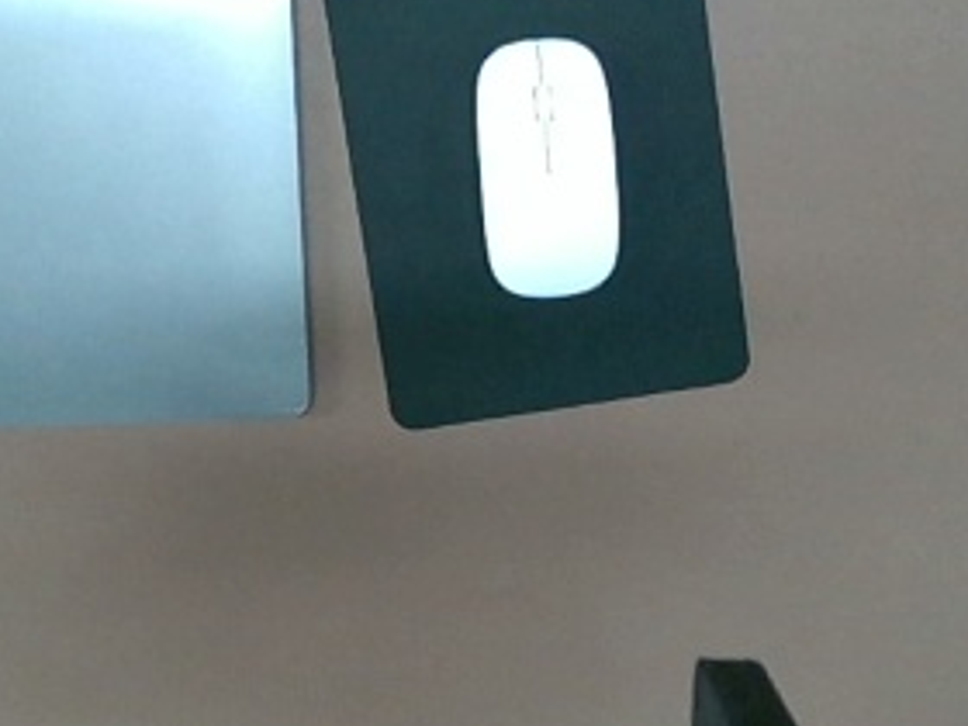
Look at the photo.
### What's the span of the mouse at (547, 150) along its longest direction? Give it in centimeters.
11.5

